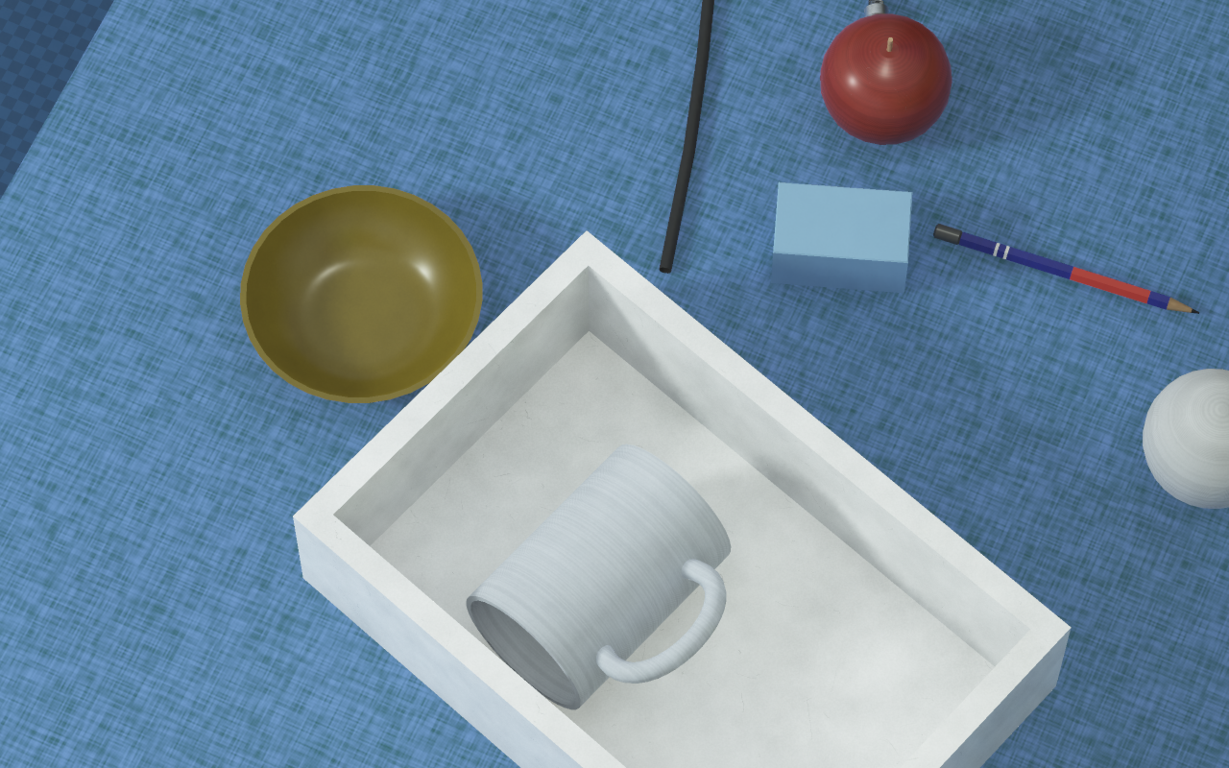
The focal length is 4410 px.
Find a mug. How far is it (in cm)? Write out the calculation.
Pixel: (606, 581)
Opposite edges: (526, 680), (705, 501)
Span in pixels = √((705 - 526)² + (680 - 501)²) = 253 px
Actual span ≈ 12.4 cm
Depth = focal length × actual span / span in pixels = 4410 × 12.4 / 253 = 216.1 cm
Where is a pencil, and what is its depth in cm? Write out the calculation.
Pixel: (1059, 269)
Opposite edges: (934, 229), (1198, 313)
Span in pixels = √((1198 - 934)² + (313 - 229)²) = 277 px
Actual span ≈ 13.5 cm
Depth = focal length × actual span / span in pixels = 4410 × 13.5 / 277 = 214.9 cm
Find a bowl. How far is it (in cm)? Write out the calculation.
Pixel: (361, 294)
Opposite edges: (240, 294), (481, 294)
Span in pixels = 481 - 240 = 241 px
Actual span ≈ 11.6 cm
Depth = focal length × actual span / span in pixels = 4410 × 11.6 / 241 = 212.3 cm
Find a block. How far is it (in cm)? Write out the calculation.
Pixel: (841, 237)
Opposite edges: (775, 232), (908, 242)
Span in pixels = √((908 - 775)² + (242 - 232)²) = 133 px
Actual span ≈ 6.5 cm
Depth = focal length × actual span / span in pixels = 4410 × 6.5 / 133 = 215.5 cm
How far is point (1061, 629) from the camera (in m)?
2.011
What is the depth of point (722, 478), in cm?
212.1
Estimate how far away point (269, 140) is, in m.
2.202
